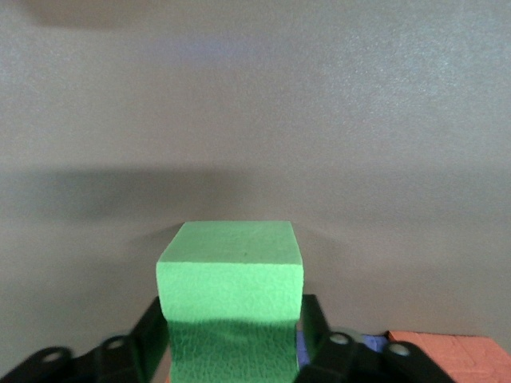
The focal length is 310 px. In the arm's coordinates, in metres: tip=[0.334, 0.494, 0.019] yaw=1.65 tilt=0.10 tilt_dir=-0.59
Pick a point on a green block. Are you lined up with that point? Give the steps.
Green block: at (231, 272)
Going straight down, the gripper lands at: (236, 305)
Error right in the picture ~ 0.004 m
Error up in the picture ~ 0.036 m
Picture right, in the arm's axes = (cos(yaw), sin(yaw)) = (cos(1.65), sin(1.65)) = (-0.079, 0.997)
Picture up, in the arm's axes = (-sin(yaw), cos(yaw)) = (-0.997, -0.079)
Move = error right * picture right + error up * picture up = 0.004 * (-0.079, 0.997) + 0.036 * (-0.997, -0.079) = (-0.036, 0.001) m
Goal = tip + move = (0.334, 0.494) + (-0.036, 0.001) = (0.298, 0.495) m
Distance to move = sqrt((-0.036)**2 + 0.001**2) = 0.036 m
Lined up (within 0.02 m)? 0.036 >= 0.02, so no
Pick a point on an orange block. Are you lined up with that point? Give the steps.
Orange block: at (447, 355)
Going straight down, the gripper lands at: (236, 305)
Error right in the picture ~ 0.118 m
Error up in the picture ~ -0.035 m
Picture right, in the arm's axes = (cos(yaw), sin(yaw)) = (cos(1.65), sin(1.65)) = (-0.079, 0.997)
Picture up, in the arm's axes = (-sin(yaw), cos(yaw)) = (-0.997, -0.079)
Move = error right * picture right + error up * picture up = 0.118 * (-0.079, 0.997) + (-0.035) * (-0.997, -0.079) = (0.026, 0.120) m
Goal = tip + move = (0.334, 0.494) + (0.026, 0.120) = (0.360, 0.614) m
Distance to move = sqrt(0.026**2 + 0.120**2) = 0.123 m
Lined up (within 0.02 m)? 0.123 >= 0.02, so no
